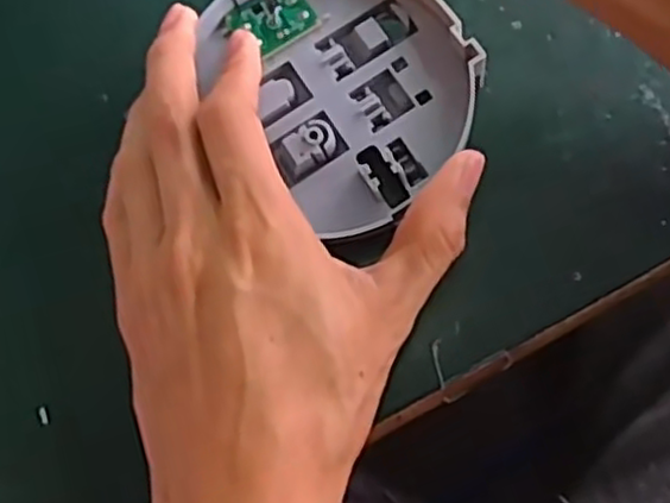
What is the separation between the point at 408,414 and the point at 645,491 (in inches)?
9.44

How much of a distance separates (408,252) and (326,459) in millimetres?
66

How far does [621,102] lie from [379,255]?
0.114m

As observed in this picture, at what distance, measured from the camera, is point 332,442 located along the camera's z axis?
24.5 centimetres

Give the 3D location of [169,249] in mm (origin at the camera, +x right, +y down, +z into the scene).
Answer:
(-50, -2, 255)

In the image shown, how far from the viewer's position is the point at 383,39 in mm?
289

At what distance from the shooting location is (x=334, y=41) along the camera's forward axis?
293 millimetres

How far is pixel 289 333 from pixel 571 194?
0.387 ft

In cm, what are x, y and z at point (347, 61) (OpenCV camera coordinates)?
(0.5, -7.1, 29.0)

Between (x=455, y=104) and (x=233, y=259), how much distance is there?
0.098m

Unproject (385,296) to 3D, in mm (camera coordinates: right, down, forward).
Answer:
(17, 13, 256)

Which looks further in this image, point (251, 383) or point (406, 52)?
point (406, 52)

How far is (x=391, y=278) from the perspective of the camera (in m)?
0.258

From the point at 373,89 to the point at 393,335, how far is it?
0.090 metres

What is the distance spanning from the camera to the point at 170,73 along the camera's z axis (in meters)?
0.269

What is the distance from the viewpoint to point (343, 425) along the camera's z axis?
24.7 cm

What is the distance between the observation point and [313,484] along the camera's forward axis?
243 mm

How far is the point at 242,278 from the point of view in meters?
0.243

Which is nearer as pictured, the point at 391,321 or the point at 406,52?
the point at 391,321

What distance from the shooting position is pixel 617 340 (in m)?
0.514

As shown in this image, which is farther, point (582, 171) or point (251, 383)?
point (582, 171)
